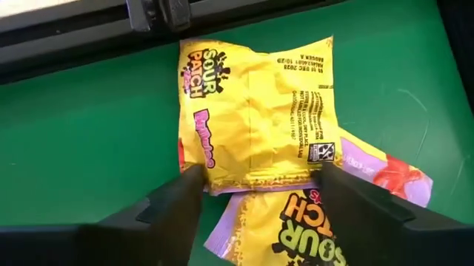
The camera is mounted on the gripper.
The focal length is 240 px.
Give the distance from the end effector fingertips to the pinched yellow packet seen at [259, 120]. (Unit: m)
0.025m away.
